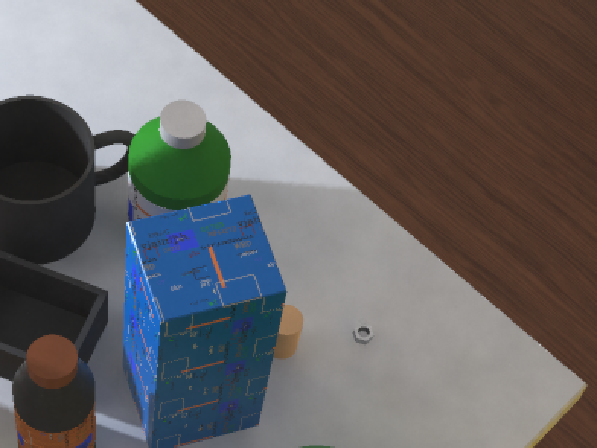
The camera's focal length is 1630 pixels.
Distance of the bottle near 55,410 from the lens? 1.002 m
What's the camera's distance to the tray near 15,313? 1.147 m
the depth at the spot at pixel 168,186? 1.091 m
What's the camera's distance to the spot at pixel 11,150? 1.191 m
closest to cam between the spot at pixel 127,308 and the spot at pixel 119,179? The spot at pixel 127,308
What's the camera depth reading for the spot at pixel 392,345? 1.169 m
